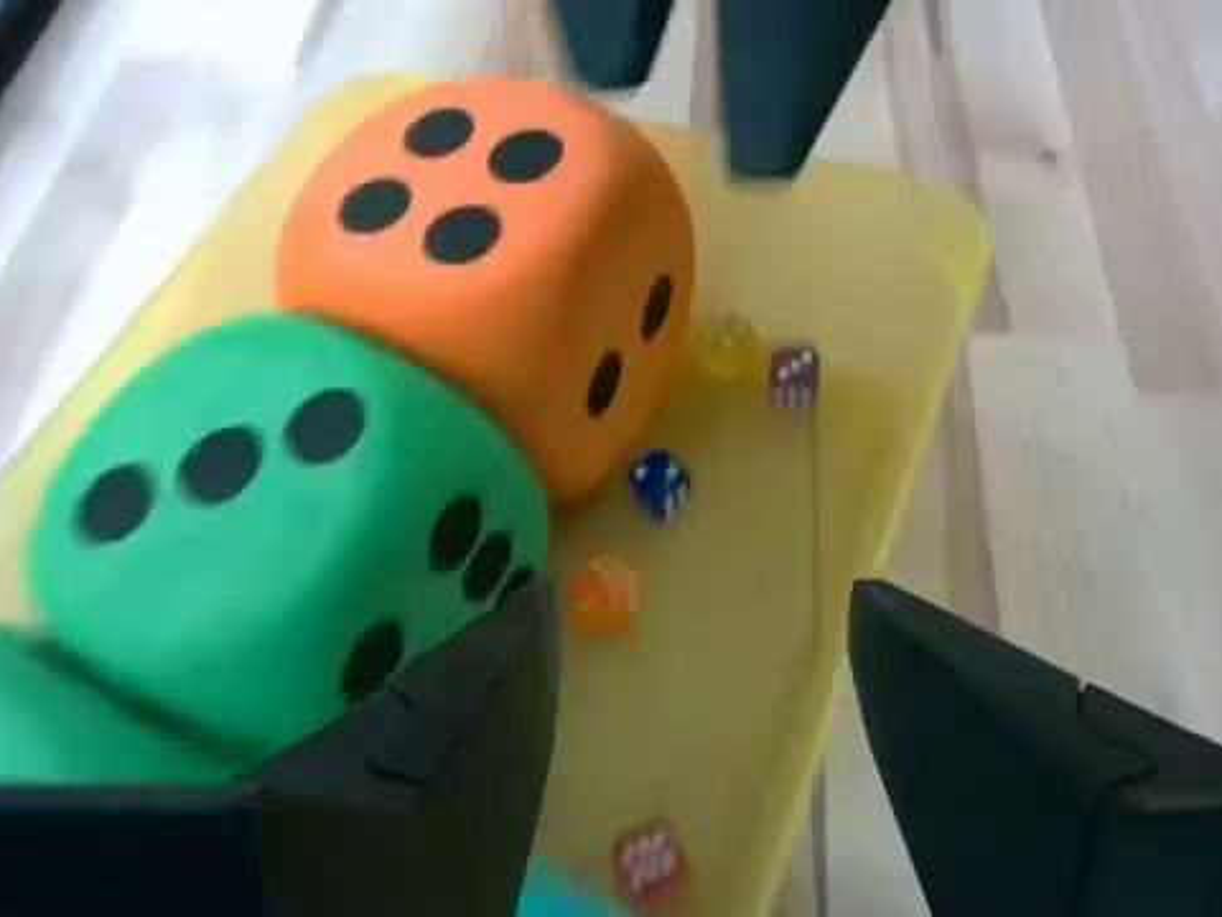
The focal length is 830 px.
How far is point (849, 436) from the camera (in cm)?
23.1
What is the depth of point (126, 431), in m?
0.16
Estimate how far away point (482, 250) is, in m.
0.17
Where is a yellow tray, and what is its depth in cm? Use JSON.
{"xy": [744, 650], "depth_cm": 20.6}
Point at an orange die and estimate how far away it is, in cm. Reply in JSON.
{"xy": [484, 240], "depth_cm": 17.3}
